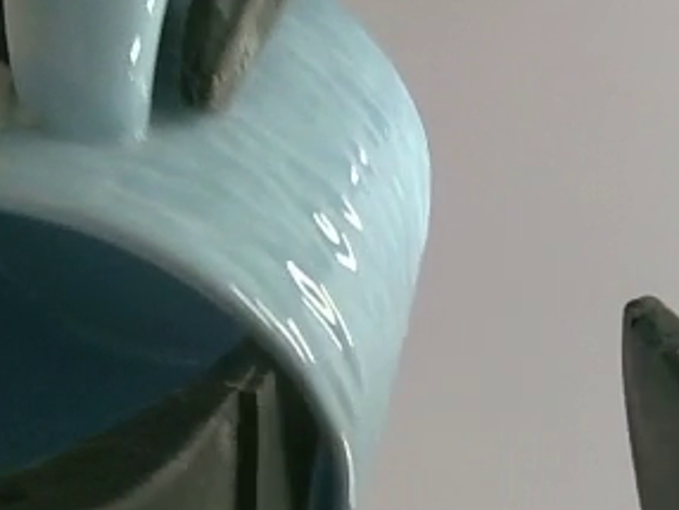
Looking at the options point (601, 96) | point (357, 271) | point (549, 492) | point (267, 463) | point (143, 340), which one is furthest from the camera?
point (601, 96)

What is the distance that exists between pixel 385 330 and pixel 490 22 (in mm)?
637

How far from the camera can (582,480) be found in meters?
0.667

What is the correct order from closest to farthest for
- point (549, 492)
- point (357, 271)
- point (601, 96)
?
point (357, 271) < point (549, 492) < point (601, 96)

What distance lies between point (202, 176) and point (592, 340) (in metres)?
0.611

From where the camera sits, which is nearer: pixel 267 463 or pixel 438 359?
pixel 267 463

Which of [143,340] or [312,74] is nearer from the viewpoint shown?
[312,74]

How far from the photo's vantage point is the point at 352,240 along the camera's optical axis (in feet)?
0.428

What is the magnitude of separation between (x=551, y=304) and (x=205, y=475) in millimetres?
627

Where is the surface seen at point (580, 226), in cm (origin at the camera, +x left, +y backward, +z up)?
(-18.5, -70.2, 2.2)

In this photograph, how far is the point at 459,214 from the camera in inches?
27.63

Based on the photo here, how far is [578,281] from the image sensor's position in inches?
27.31

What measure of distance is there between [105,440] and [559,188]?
64.4 cm

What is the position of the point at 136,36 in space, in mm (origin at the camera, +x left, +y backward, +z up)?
(22, -106, 24)

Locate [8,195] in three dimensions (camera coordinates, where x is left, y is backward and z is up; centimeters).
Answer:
(3.5, -10.5, 0.6)

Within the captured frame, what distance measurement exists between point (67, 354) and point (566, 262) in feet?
1.837

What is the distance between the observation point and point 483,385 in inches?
26.73

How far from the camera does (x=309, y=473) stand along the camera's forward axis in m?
0.122

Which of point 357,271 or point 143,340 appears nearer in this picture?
point 357,271

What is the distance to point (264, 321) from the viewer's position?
0.110 metres

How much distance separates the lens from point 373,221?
0.138 meters

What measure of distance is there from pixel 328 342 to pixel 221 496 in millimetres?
32

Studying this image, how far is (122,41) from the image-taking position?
10.6 centimetres
